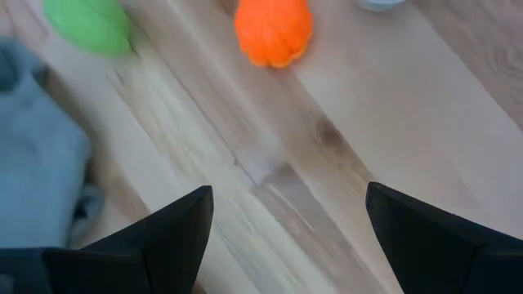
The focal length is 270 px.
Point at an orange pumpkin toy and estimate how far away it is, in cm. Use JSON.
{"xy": [273, 21], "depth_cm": 16.1}
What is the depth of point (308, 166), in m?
0.199
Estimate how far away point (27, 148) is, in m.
0.219
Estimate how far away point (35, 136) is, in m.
0.218
